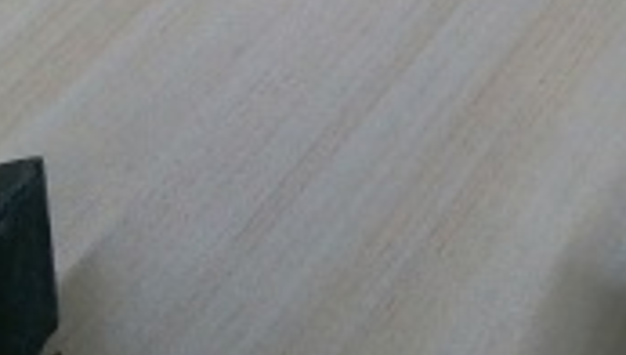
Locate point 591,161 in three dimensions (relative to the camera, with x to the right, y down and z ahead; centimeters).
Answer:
(4.0, -0.2, 11.5)

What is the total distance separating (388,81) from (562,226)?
33 millimetres

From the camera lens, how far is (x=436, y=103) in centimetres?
11.8

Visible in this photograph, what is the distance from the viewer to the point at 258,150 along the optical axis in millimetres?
114

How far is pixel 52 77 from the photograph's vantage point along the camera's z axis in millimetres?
118

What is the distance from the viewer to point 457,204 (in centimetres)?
11.1

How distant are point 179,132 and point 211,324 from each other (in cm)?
2.9

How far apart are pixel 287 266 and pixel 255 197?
11 millimetres

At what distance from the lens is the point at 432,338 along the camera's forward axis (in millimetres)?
103

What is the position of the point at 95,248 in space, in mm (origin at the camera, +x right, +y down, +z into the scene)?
(-30, 10, 107)

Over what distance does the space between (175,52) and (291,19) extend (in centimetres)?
1.9

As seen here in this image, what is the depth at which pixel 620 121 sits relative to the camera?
4.63 inches

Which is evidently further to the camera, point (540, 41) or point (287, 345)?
point (540, 41)

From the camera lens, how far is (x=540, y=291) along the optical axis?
106 mm

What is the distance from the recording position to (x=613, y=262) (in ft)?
0.354

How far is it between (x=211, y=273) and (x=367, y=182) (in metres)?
0.025

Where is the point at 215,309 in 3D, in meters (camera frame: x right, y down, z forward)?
(-0.013, 0.017, 0.103)

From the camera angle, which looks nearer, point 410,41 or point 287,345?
point 287,345

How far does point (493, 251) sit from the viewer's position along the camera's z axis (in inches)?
4.26
